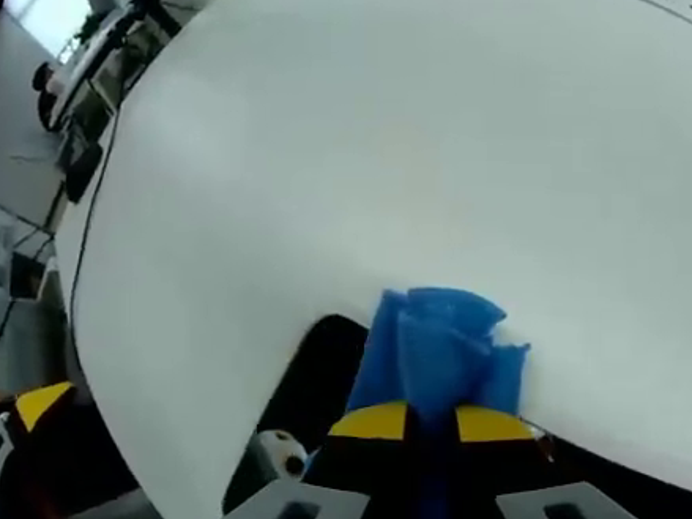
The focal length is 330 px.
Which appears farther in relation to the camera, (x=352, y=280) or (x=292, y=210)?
(x=292, y=210)

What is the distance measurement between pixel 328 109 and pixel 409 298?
149mm

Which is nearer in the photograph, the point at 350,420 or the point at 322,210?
the point at 350,420

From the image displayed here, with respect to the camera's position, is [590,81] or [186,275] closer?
[590,81]

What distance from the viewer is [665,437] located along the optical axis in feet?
0.255

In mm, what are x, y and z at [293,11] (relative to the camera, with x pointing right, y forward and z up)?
(-70, 278, 257)

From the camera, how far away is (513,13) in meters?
0.171

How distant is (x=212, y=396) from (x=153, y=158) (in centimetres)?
24.3

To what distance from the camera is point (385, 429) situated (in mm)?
84

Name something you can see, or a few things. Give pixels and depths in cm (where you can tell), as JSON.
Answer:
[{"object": "cleaning cloth", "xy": [435, 343], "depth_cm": 9.8}, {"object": "table", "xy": [522, 106], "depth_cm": 14.9}, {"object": "mirror", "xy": [309, 376]}]

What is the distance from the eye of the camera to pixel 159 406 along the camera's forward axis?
0.198 m

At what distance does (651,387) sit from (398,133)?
0.603 ft

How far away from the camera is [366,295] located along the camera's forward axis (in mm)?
155

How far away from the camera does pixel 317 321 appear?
0.162 metres

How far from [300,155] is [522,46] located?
161mm

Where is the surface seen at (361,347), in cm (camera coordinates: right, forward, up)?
(0.6, 14.4, -3.9)

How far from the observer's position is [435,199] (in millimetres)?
155

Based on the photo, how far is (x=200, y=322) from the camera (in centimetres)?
19.7
